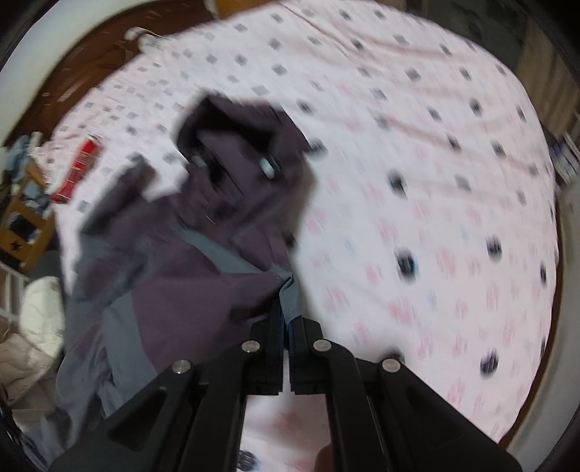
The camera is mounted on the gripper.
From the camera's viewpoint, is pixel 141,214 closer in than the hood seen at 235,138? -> no
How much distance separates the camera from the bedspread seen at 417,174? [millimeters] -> 278mm
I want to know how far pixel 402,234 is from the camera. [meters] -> 0.242m
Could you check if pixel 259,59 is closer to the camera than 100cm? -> yes
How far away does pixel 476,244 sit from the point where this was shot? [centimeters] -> 21.1cm
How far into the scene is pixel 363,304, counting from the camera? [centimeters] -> 21.4cm
